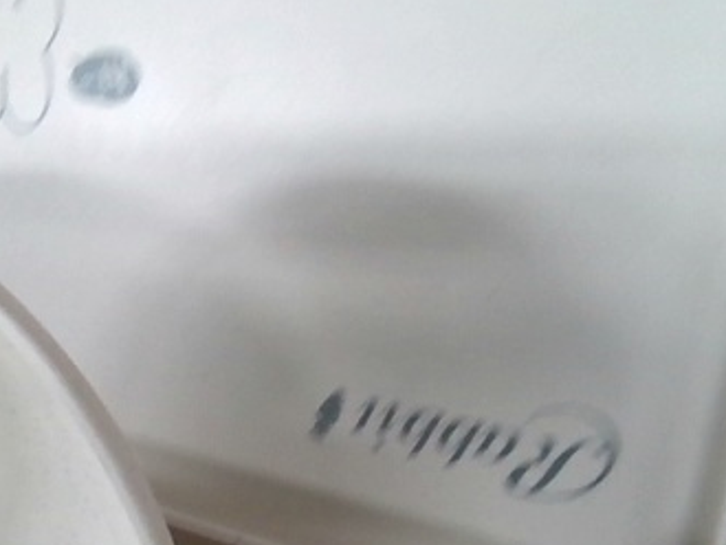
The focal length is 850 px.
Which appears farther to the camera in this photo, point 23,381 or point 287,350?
point 287,350

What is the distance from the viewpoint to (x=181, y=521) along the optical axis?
28.2 cm

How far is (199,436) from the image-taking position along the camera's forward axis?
278mm

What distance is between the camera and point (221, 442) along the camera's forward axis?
276 millimetres

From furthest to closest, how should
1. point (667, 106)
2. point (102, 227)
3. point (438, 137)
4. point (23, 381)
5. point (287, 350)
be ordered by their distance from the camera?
point (102, 227), point (287, 350), point (438, 137), point (667, 106), point (23, 381)

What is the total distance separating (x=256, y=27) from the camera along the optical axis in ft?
0.843

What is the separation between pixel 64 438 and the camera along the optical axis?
6.02 inches

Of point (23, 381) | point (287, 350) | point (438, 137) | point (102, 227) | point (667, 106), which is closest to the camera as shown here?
point (23, 381)

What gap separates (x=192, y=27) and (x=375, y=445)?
0.455 ft

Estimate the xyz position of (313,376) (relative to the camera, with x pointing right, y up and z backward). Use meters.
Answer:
(-0.016, -0.032, -0.261)

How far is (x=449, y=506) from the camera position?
24.9 centimetres

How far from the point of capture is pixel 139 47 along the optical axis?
0.272 meters

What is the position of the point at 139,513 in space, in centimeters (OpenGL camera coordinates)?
(-3.8, -4.1, -13.9)

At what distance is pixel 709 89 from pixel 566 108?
0.105 feet

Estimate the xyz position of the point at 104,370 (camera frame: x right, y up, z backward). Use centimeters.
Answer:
(-9.1, -3.4, -29.0)

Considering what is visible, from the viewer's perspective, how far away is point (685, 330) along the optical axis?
0.222 m

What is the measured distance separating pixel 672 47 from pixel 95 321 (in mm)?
193

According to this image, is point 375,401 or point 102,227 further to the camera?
point 102,227

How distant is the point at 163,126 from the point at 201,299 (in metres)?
0.056

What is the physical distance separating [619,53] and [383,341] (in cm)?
9.6

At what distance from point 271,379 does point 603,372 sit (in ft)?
0.323

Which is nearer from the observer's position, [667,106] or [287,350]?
[667,106]

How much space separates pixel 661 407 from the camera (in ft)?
0.740
